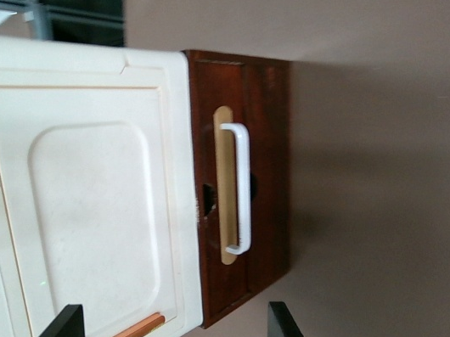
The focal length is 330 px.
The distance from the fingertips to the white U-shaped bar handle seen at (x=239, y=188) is 0.256 m.
